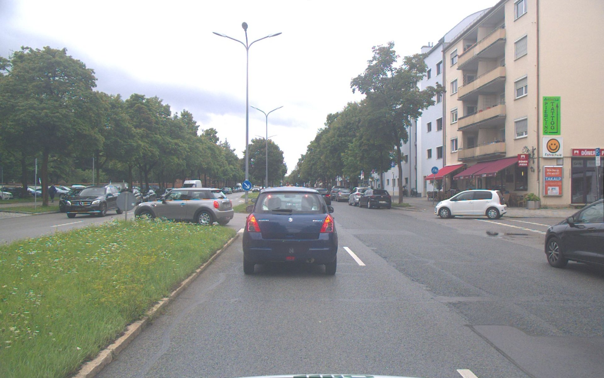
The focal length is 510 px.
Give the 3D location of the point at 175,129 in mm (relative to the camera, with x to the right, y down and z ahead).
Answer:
(-16049, -6484, 61776)

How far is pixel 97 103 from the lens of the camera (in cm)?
3644

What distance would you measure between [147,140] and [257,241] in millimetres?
48048

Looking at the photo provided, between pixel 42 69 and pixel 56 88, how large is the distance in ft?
4.77

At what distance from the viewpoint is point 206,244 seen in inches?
423

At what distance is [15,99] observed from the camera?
3460cm

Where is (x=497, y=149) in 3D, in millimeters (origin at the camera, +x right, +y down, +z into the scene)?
(14621, -2686, 39062)

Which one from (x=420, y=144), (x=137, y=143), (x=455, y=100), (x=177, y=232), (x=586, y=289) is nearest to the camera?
(x=586, y=289)

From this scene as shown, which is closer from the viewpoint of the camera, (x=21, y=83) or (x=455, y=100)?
(x=21, y=83)

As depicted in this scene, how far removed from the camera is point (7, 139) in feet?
115

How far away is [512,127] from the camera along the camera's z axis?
123ft

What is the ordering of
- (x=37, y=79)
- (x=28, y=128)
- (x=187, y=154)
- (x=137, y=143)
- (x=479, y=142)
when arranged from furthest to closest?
(x=187, y=154) > (x=137, y=143) > (x=479, y=142) > (x=37, y=79) > (x=28, y=128)

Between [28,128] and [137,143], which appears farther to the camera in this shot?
[137,143]

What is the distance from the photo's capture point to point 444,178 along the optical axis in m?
52.9

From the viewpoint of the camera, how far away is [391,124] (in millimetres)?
40533

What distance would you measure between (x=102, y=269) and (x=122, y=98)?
41.7 metres

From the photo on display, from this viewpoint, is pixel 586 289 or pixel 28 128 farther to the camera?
pixel 28 128

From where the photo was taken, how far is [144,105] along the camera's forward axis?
54.7 m

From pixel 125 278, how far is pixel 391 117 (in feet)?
108

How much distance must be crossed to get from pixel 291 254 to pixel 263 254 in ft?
1.58

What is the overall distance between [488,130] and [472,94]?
11.6 ft

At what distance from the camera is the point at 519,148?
36333 millimetres

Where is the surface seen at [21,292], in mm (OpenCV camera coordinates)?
(-3535, 1254, 6300)
